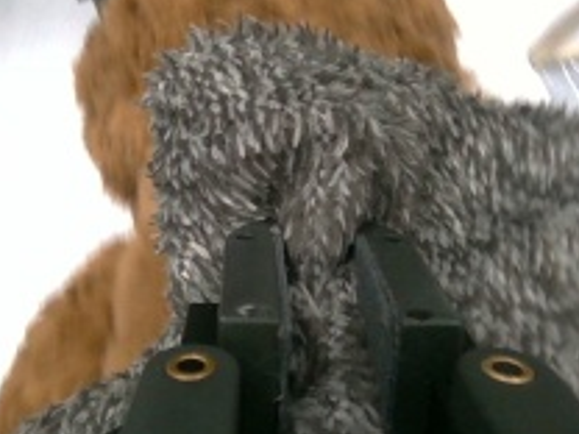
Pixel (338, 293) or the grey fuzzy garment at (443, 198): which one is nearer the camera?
pixel (338, 293)

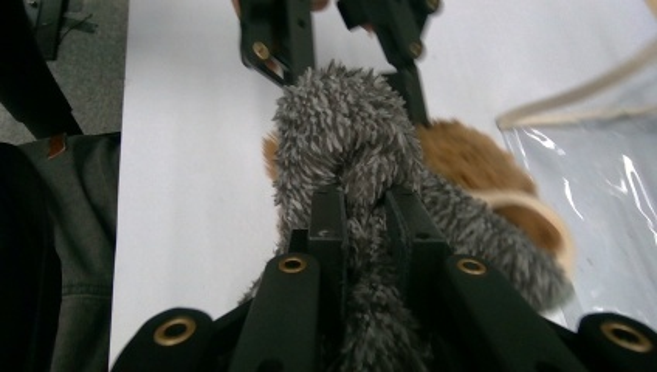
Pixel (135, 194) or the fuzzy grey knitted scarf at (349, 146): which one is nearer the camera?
the fuzzy grey knitted scarf at (349, 146)

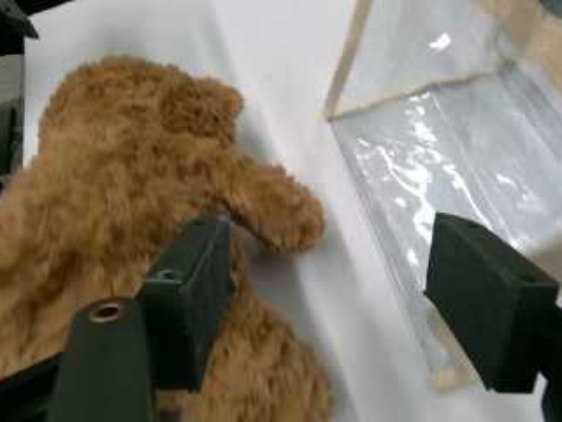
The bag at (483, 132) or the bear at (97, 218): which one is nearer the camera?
the bear

